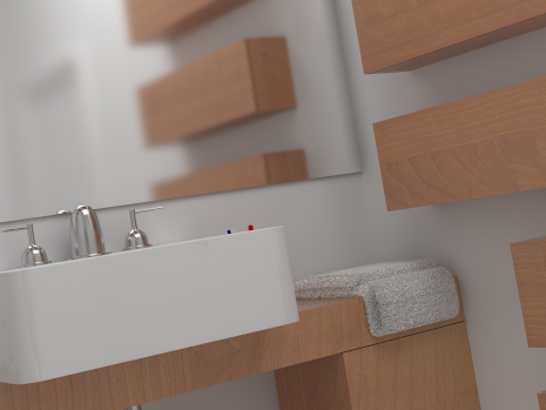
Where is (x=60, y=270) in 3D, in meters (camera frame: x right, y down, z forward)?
(-0.42, 0.13, 2.10)

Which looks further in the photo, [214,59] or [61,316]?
[214,59]

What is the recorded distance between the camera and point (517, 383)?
274cm

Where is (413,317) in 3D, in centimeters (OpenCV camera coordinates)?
(37, 29, 274)

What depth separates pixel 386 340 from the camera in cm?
273

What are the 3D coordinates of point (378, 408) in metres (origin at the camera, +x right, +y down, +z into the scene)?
(0.27, 0.51, 2.70)

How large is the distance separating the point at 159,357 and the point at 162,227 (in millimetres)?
515

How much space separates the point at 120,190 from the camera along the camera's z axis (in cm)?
277

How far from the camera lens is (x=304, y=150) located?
10.1 ft

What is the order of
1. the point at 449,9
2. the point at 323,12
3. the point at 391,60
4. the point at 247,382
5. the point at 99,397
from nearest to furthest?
the point at 99,397
the point at 449,9
the point at 391,60
the point at 247,382
the point at 323,12

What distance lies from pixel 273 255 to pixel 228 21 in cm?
91

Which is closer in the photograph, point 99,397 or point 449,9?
point 99,397

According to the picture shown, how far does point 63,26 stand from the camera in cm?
273

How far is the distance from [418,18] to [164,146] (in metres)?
0.77

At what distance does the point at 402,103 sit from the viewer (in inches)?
117

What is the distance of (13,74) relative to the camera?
2.65 metres

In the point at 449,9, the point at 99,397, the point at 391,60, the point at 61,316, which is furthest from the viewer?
the point at 391,60

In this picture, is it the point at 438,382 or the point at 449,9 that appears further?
the point at 438,382

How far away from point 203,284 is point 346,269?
0.81 metres

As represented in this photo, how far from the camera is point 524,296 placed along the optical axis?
8.03 ft

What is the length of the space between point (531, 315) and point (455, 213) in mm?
489

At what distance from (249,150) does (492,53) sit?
2.48ft

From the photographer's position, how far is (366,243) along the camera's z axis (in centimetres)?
317
